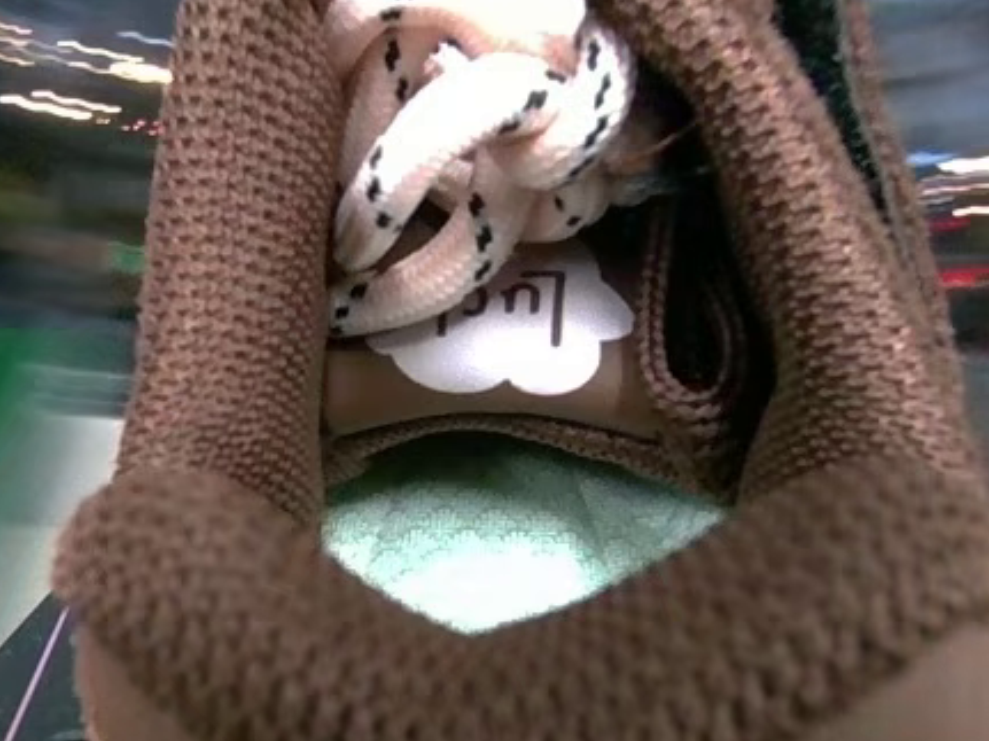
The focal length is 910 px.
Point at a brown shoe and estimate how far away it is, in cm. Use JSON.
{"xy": [792, 714], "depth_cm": 5.1}
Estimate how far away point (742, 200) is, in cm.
6.3
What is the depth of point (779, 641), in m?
0.052
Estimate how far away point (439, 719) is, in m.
0.052
